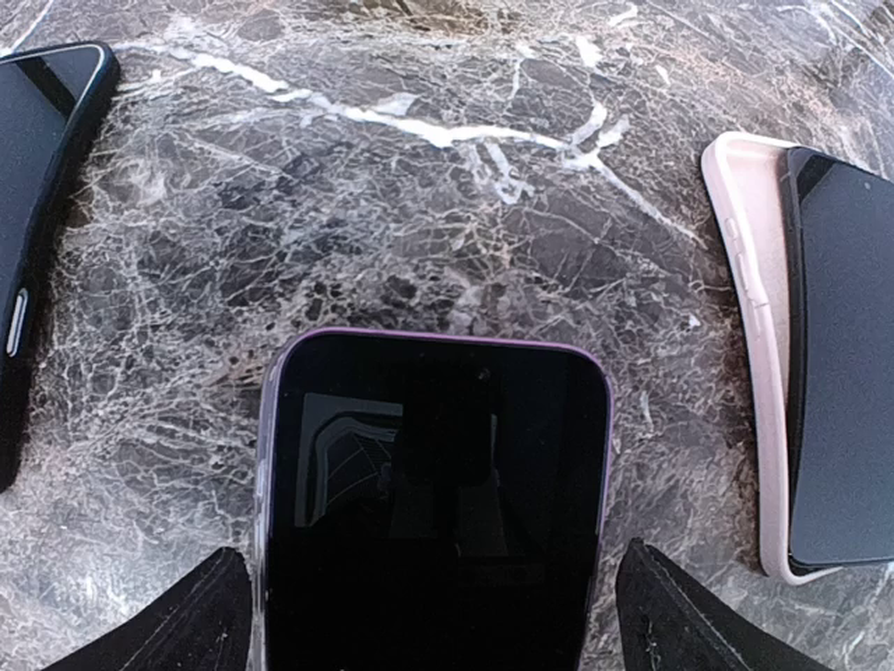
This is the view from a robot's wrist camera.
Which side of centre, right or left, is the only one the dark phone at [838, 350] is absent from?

left

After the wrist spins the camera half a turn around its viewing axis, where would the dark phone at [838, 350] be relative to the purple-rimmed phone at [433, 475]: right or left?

left

